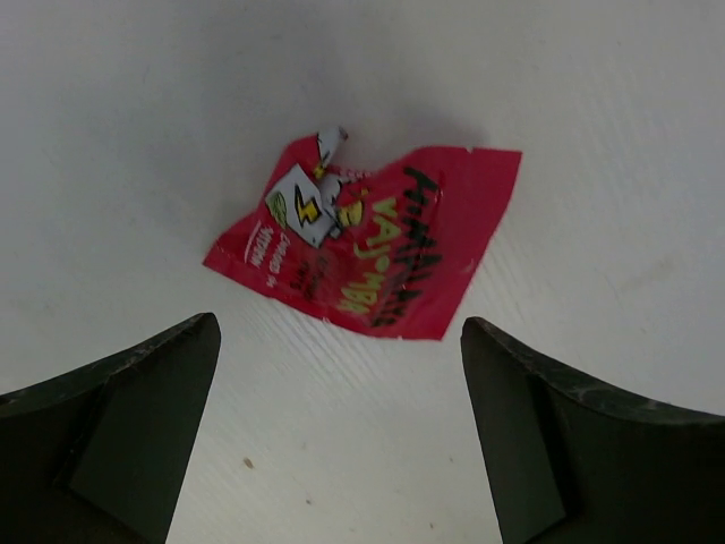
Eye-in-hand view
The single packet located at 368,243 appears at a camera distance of 0.143 metres.
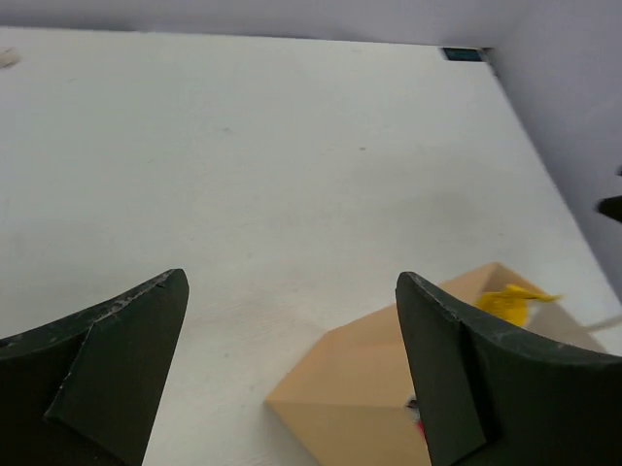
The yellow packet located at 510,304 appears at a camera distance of 0.208 metres.
